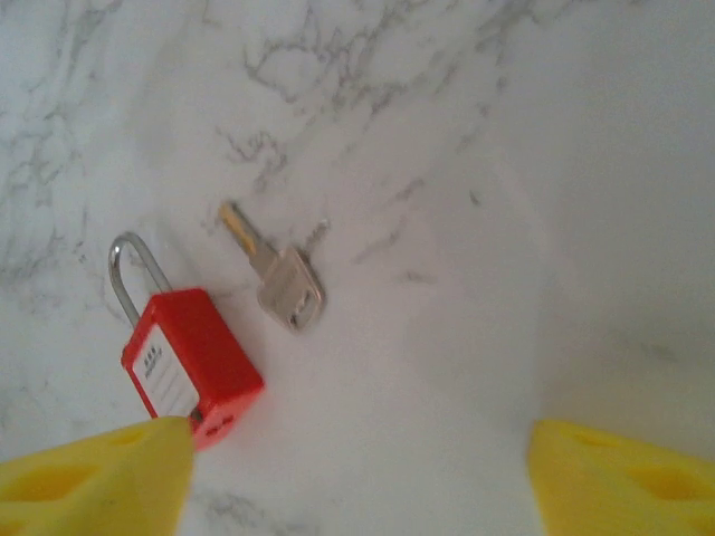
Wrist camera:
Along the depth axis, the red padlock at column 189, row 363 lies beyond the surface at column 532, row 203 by five centimetres.
